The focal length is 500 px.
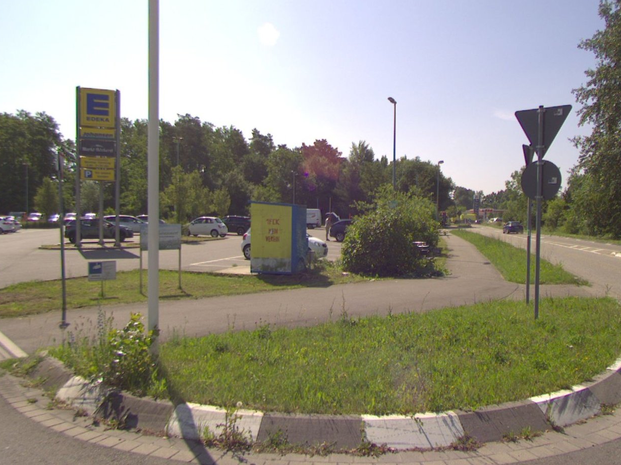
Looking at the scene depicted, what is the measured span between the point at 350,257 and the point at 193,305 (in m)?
8.02

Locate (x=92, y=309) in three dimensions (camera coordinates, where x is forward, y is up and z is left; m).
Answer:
(9.64, -1.40, 4.12)

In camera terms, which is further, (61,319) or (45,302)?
(45,302)

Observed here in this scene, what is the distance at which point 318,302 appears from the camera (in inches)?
407

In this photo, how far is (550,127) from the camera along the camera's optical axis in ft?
24.1

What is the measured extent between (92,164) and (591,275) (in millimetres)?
23238

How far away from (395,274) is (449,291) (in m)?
4.87

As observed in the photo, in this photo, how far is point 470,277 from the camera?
1563 centimetres

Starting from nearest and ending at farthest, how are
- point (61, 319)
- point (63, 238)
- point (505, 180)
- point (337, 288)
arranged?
point (61, 319)
point (63, 238)
point (337, 288)
point (505, 180)

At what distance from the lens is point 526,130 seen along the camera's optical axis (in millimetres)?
7522

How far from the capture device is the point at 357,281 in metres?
14.4

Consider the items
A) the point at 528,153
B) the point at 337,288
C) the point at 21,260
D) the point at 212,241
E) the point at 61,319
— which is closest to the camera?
the point at 61,319

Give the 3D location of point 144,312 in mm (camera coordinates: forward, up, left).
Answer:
(9141, -1394, 2990)

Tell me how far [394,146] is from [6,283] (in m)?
19.5

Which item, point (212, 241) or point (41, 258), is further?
point (212, 241)

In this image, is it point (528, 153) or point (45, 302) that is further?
point (45, 302)

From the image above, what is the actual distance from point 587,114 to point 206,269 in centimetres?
3894

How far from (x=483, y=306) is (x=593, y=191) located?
46.6 meters

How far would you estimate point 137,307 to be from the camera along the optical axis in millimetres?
9676

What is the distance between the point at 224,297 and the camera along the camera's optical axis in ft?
36.5

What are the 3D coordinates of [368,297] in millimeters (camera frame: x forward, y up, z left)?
(11113, -1400, -1299)

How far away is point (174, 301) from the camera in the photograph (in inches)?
413

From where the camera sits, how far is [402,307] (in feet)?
32.0
